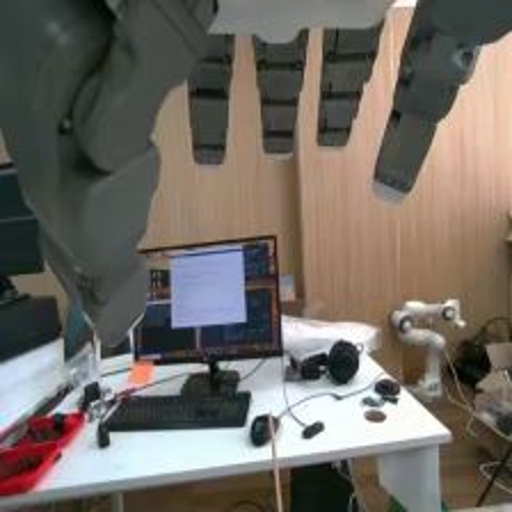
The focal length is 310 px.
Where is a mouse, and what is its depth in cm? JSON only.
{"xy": [259, 428], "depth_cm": 81.9}
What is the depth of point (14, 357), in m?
1.119
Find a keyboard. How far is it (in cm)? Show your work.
Position in the image: (206, 412)
Edges: (112, 414), (247, 411)
Size in pixels = √((247 − 112)² + (414 − 411)²) = 135 px
Actual size ≈ 43.2 cm
Distance from the camera = focal length × actual size / size in pixels = 310 × 43.2 / 135 = 99.2 cm
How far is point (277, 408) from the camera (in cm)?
96.3
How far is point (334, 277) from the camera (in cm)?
272.9
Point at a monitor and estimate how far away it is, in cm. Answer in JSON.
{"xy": [227, 307], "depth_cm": 112.4}
